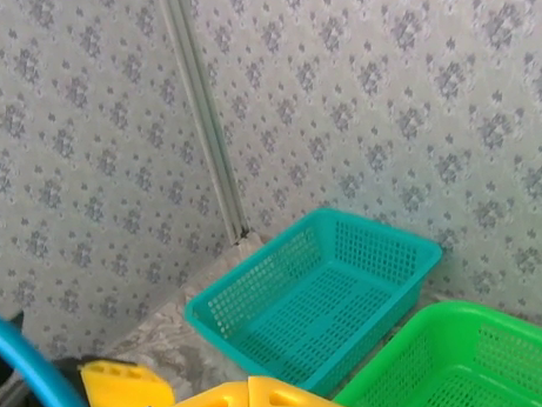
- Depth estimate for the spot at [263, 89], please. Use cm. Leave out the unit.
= 83.6
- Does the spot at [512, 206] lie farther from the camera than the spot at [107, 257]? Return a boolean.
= False
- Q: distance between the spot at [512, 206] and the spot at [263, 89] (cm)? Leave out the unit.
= 44.3
